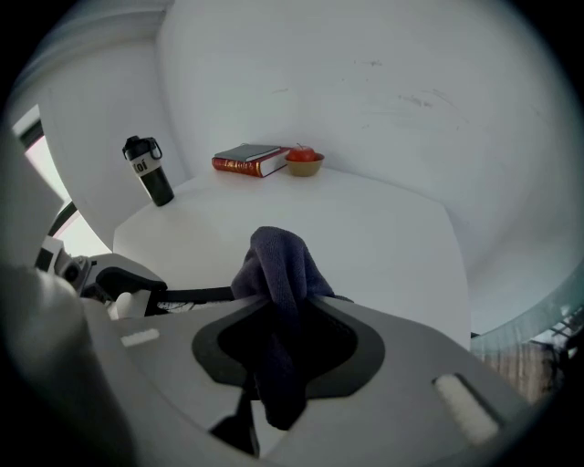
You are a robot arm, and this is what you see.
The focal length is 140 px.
Between the red book @ x=248, y=166 and the dark bluish cloth @ x=278, y=265, the one lying at greater depth is the red book.
Between point x=218, y=258 and point x=389, y=188, the one lying at greater depth is point x=389, y=188.
Between point x=245, y=233 and point x=185, y=171, the one lying at greater depth is point x=185, y=171.
Between point x=391, y=291 and point x=185, y=187, the one lying at greater depth is point x=185, y=187.
Measured from the camera, point x=344, y=142 is 358 mm away.
The segment joining the red book @ x=248, y=166 and the dark bluish cloth @ x=278, y=265 has a length of 379 mm.
Between point x=344, y=142 and point x=218, y=258, the distance is 438 mm.
Measured in 3D, the distance from point x=389, y=188 to point x=245, y=233 is 385 mm.
